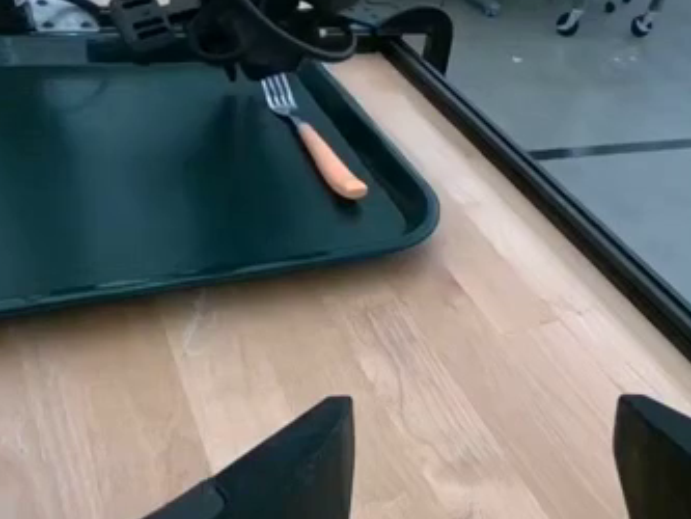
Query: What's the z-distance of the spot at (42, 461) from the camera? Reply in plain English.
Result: In camera coordinates, the spot at (42, 461) has a depth of 298 millimeters.
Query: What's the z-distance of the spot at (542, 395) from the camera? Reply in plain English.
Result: In camera coordinates, the spot at (542, 395) has a depth of 358 millimeters.
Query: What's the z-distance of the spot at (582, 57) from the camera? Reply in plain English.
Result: In camera coordinates, the spot at (582, 57) has a depth of 3433 millimeters.
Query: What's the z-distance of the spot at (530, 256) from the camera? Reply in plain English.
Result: In camera coordinates, the spot at (530, 256) has a depth of 459 millimeters.
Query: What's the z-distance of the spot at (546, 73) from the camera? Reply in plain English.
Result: In camera coordinates, the spot at (546, 73) has a depth of 3193 millimeters.
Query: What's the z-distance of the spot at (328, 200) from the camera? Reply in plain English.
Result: In camera coordinates, the spot at (328, 200) has a depth of 485 millimeters.
